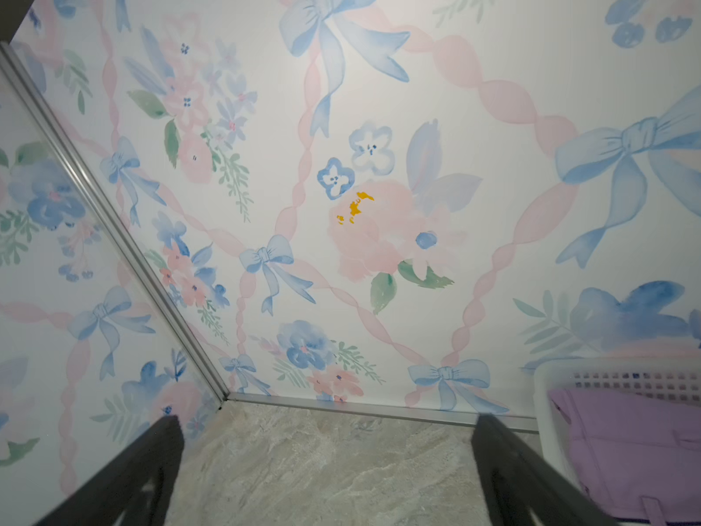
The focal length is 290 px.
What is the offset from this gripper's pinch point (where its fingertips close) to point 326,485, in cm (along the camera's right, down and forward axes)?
(-4.1, 32.9, 44.1)

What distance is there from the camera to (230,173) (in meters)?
0.537

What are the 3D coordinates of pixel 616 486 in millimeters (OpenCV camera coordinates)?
(297, 234, 349)

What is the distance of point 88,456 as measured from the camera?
0.603 meters

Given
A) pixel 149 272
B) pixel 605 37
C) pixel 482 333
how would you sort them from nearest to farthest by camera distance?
pixel 605 37 → pixel 482 333 → pixel 149 272

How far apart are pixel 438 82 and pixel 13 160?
0.804 metres

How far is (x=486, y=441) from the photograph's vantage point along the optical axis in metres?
0.090

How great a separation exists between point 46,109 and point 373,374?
0.891 m

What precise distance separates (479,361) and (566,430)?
140mm

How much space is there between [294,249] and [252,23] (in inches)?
13.07

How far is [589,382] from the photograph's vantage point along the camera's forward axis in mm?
446

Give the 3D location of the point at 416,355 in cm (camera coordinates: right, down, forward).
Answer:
(12.4, 16.5, 57.3)

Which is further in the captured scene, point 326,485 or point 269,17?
point 326,485

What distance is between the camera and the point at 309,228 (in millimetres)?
533

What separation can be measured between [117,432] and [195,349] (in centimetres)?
24.1

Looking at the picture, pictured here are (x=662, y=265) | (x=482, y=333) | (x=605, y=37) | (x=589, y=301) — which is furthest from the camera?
(x=482, y=333)

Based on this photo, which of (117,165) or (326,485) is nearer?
(326,485)

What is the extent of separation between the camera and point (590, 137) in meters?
0.345

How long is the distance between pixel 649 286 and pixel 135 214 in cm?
94.8

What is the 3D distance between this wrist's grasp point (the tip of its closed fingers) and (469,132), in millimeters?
384

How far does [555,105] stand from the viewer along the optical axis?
342 mm

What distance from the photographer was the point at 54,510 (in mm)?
57

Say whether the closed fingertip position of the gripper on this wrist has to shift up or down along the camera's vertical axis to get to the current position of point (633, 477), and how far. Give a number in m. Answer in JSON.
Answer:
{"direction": "down", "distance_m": 0.172}

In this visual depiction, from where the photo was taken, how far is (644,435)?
1.207ft

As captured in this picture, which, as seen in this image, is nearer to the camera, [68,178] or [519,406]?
[519,406]

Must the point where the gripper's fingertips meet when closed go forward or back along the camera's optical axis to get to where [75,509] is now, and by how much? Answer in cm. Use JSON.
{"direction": "back", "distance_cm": 3.8}

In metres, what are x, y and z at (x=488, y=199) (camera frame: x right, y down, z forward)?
(0.185, -0.080, 0.410)
